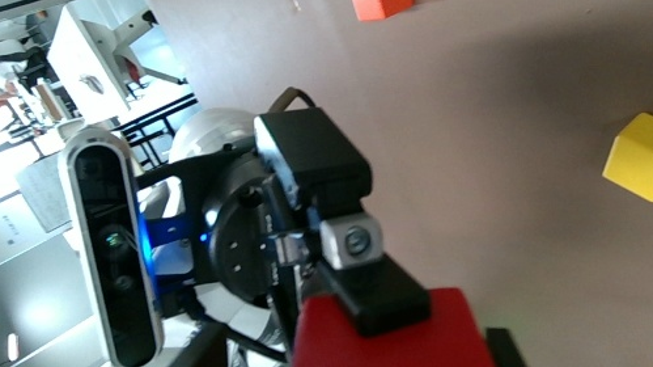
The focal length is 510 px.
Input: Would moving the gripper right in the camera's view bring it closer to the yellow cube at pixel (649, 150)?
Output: yes
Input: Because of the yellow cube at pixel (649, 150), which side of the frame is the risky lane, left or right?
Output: right
